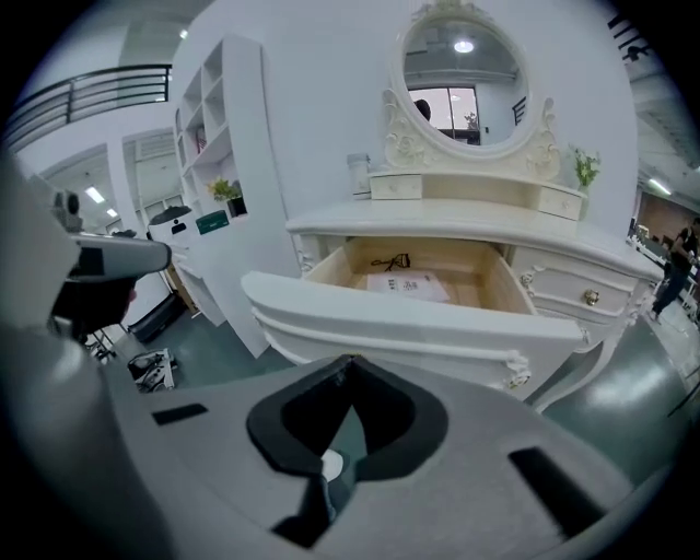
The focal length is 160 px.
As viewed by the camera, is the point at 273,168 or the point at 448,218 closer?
the point at 448,218

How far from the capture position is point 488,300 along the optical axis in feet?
0.852

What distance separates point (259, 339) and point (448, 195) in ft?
3.921

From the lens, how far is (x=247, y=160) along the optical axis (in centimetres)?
66.2

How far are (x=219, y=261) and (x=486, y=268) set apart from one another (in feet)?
3.193

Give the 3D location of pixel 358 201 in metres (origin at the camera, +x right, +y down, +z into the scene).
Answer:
(0.025, -0.270, 0.574)

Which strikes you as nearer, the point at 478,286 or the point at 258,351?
the point at 478,286

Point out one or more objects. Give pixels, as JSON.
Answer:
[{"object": "drawer", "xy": [405, 324]}]

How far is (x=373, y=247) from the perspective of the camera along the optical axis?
1.384 ft

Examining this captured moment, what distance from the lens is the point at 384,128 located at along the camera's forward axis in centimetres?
52.1

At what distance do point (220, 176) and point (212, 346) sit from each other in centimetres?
135.3

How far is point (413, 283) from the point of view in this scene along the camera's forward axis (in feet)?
1.073

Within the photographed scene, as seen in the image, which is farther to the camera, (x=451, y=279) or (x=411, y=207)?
(x=411, y=207)

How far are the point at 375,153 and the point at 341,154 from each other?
162 mm

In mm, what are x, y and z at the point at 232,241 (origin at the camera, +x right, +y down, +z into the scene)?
(-582, -166, 693)

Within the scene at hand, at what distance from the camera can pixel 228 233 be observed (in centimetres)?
66.6

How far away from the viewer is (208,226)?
0.641m

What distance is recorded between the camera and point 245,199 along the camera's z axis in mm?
712
